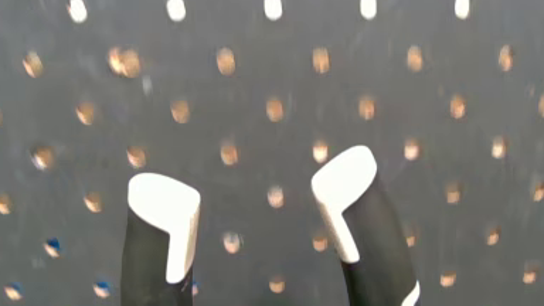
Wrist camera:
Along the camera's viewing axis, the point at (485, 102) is 13.1 centimeters out.
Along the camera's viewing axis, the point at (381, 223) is 8.1 centimeters out.
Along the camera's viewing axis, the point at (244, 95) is 12.6 centimeters out.
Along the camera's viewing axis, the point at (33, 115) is 12.3 centimeters out.
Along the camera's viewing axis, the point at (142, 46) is 12.2 centimeters out.
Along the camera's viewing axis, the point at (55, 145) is 12.4 centimeters out.
